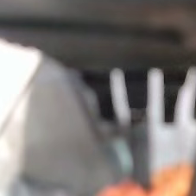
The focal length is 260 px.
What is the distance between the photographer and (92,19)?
6.1 centimetres

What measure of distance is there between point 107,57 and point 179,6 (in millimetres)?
30

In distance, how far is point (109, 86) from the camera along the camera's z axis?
0.125 m

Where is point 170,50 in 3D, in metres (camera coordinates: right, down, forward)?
(0.019, -0.013, 0.071)

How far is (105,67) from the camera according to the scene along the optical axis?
0.087 meters

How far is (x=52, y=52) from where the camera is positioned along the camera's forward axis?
0.264 feet

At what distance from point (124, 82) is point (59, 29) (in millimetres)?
60

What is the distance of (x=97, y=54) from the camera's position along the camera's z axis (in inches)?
3.10

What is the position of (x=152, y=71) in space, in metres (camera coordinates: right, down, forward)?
(0.017, -0.009, 0.085)

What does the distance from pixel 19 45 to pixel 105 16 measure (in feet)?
0.092

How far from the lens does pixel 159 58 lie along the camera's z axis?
0.248 feet

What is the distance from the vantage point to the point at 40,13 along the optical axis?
0.061 metres

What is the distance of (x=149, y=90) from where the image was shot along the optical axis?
13.4 cm

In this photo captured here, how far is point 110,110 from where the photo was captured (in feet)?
0.461

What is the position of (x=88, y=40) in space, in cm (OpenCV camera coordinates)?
(-0.2, -1.4, 7.1)
